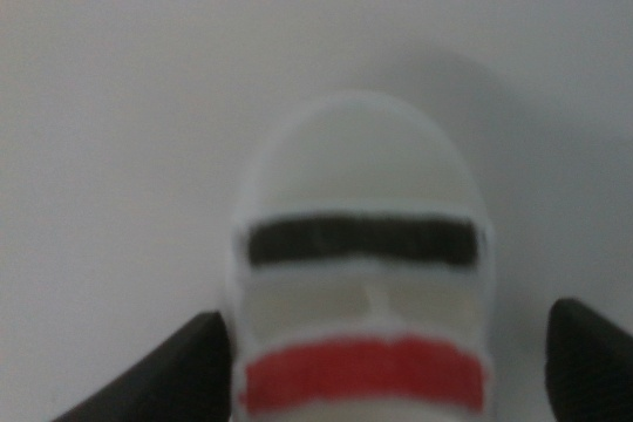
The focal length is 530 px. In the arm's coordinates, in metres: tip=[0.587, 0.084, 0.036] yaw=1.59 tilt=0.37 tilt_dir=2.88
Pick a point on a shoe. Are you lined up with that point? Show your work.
Shoe: at (361, 298)
Spot straight below the gripper: (392, 349)
Error right in the picture ≈ -0.009 m
Error up in the picture ≈ 0.015 m
Picture right, in the arm's axes = (cos(yaw), sin(yaw)) = (cos(1.59), sin(1.59)) = (-0.019, 1.000)
Picture up, in the arm's axes = (-sin(yaw), cos(yaw)) = (-1.000, -0.019)
Move = error right * picture right + error up * picture up = -0.009 * (-0.019, 1.000) + 0.015 * (-1.000, -0.019) = (-0.015, -0.009) m
Goal = tip + move = (0.587, 0.084) + (-0.015, -0.009) = (0.572, 0.075) m
Distance to move = sqrt((-0.015)^2 + (-0.009)^2) = 0.017 m
Lined up (within 0.02 m)? 0.017 < 0.02, so yes
